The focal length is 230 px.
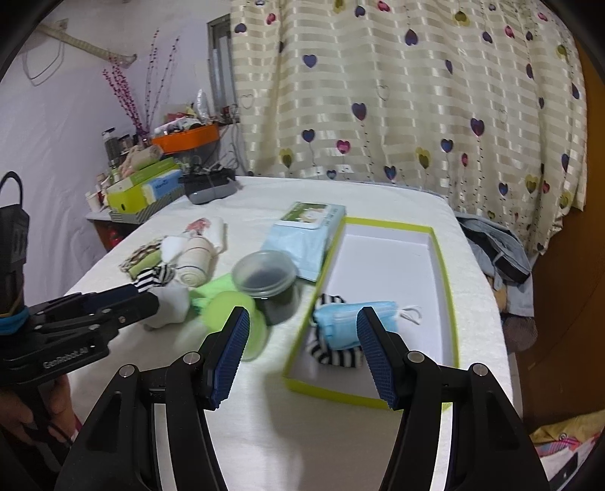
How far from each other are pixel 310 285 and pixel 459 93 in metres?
0.768

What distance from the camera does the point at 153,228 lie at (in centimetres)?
50.1

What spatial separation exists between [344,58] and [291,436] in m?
0.896

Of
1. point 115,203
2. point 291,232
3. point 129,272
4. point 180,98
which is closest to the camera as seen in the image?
point 291,232

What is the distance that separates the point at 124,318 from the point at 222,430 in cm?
12.9

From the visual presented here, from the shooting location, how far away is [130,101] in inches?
29.01

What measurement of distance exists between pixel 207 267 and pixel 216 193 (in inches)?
12.90

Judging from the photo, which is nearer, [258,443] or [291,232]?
[258,443]

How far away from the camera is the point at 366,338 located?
0.331 ft

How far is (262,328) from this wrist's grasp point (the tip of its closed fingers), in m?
0.107

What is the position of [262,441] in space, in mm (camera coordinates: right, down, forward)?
(-33, 161, 148)

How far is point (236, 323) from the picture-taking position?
10.0 cm

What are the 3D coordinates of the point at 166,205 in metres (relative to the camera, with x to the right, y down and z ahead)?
(-0.436, -0.155, 0.652)

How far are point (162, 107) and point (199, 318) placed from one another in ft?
3.096

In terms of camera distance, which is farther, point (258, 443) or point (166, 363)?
point (166, 363)

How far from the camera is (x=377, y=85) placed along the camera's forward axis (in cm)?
52.9

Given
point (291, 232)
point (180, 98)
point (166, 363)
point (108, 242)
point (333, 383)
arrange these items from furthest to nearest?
point (108, 242)
point (180, 98)
point (291, 232)
point (166, 363)
point (333, 383)

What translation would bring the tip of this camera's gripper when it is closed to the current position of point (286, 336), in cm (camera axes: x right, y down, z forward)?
(-1.7, 5.4, 11.3)

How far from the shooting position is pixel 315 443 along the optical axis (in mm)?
145

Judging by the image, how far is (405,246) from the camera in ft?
1.149

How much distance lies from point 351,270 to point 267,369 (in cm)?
17.5

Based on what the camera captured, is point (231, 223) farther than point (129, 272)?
Yes

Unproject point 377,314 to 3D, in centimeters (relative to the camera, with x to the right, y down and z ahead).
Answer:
(7.1, 5.6, 20.2)

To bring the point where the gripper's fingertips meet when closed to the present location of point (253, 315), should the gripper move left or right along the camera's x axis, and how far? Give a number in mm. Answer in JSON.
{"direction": "left", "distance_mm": 44}

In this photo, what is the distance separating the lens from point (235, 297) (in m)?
0.215

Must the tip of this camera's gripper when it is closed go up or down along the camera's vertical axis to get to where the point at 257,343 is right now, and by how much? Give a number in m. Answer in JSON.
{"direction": "down", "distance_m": 0.052}

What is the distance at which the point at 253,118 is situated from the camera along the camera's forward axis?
664mm
